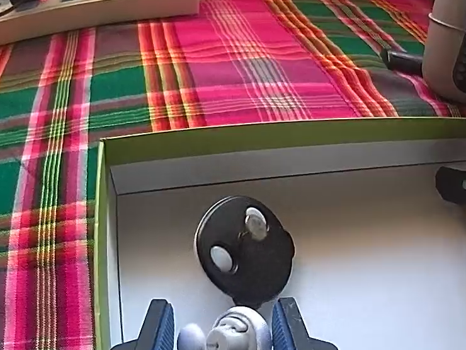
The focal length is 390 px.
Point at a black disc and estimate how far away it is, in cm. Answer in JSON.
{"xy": [261, 270], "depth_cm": 14.0}
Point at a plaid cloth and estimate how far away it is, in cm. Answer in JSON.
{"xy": [44, 105], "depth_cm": 22.3}
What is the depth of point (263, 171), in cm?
18.2
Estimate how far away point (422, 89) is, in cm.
25.7
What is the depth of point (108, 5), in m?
0.283
